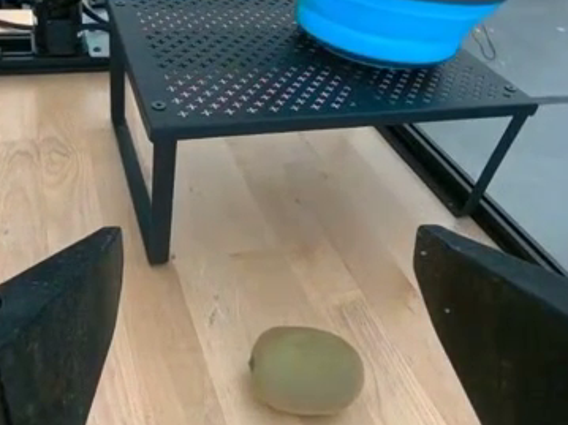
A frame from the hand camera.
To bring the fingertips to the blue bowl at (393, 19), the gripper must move 11.4 centimeters to the right, 2.1 centimeters up and 28.1 centimeters forward.
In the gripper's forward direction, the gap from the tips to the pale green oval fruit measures 14.9 centimeters.
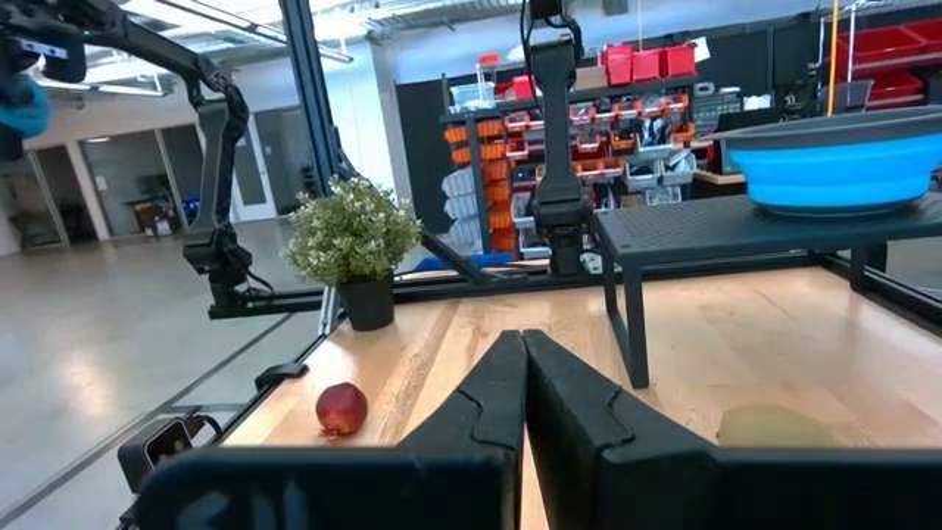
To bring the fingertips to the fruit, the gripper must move 13.1 centimeters to the left, 21.7 centimeters down and 26.6 centimeters forward.
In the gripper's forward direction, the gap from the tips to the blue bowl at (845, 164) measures 30.8 centimeters.
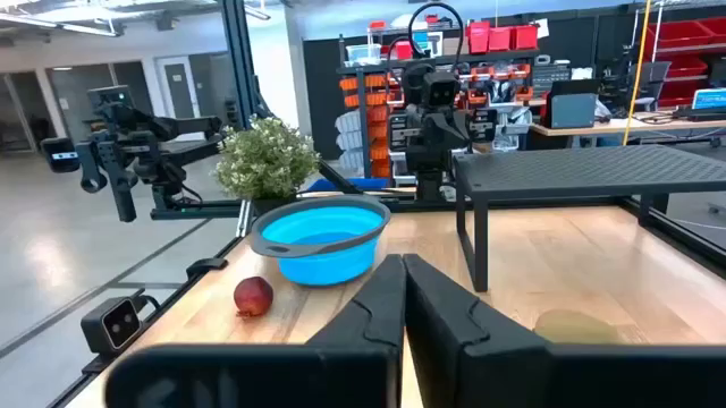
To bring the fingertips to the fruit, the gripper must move 14.7 centimeters to the left, 19.8 centimeters down and 28.4 centimeters forward.
